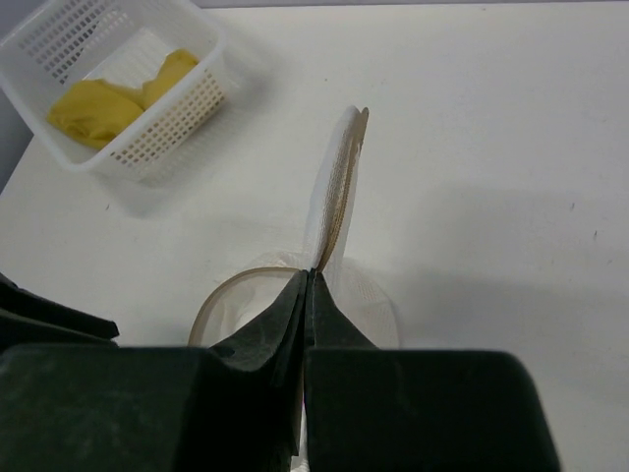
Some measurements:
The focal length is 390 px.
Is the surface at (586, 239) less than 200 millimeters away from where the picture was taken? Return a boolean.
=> false
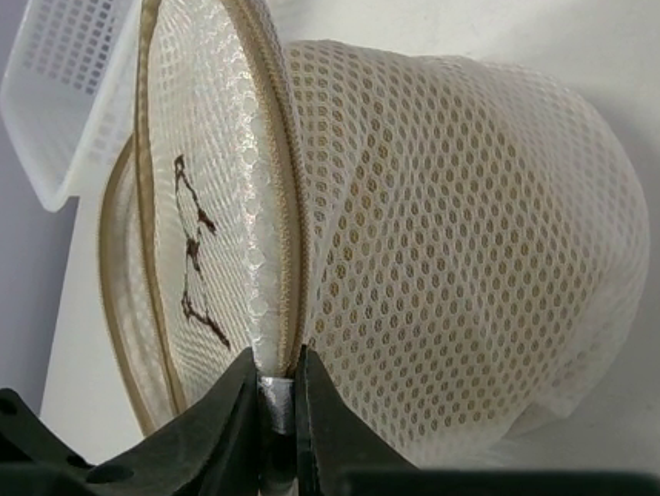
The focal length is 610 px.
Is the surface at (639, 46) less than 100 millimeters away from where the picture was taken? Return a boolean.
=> false
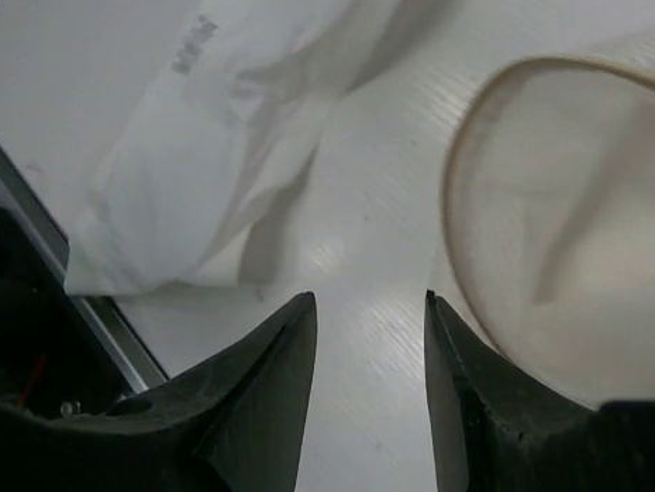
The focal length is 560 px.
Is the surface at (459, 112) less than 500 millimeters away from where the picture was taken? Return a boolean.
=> true
